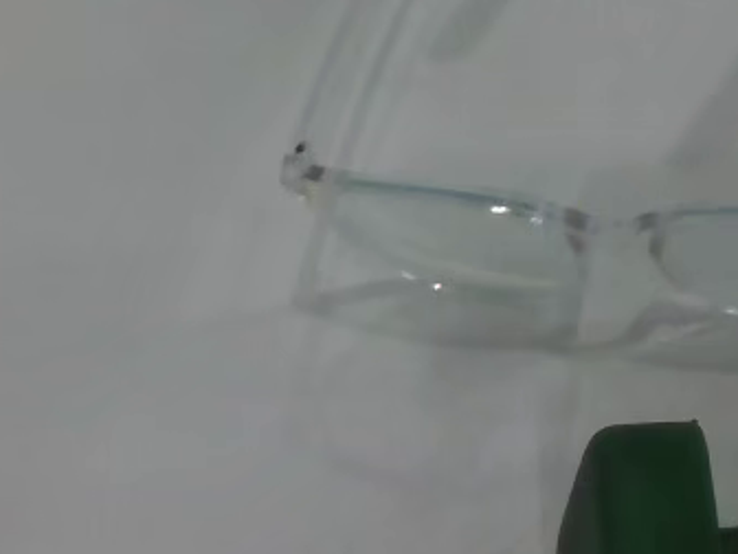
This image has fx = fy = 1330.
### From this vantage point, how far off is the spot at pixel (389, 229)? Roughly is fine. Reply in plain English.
The spot at pixel (389, 229) sits about 326 mm away.

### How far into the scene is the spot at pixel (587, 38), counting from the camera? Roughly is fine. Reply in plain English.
It's 330 mm away.

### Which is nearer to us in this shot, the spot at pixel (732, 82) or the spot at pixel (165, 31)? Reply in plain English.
The spot at pixel (732, 82), by the look of it.

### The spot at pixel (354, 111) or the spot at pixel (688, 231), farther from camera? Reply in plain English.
The spot at pixel (354, 111) is further away.

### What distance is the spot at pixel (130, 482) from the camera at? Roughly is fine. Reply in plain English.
That's 320 mm.

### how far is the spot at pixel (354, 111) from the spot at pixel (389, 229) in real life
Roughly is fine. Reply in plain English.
Looks like 38 mm.

